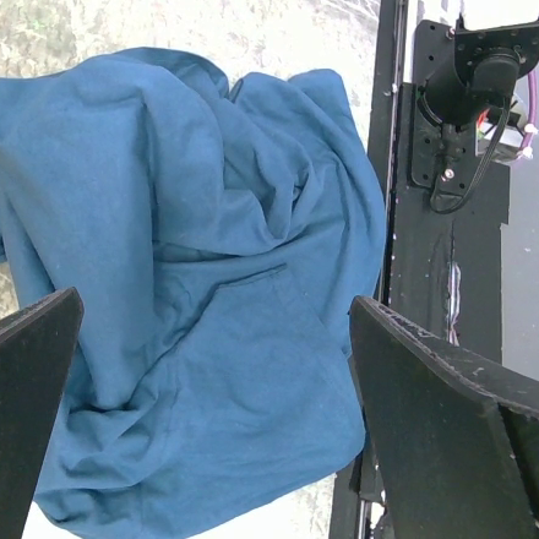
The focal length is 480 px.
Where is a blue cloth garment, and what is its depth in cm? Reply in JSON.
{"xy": [211, 214], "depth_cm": 35.9}
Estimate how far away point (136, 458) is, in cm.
33.4
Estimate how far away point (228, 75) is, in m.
0.47
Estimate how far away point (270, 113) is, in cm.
43.7
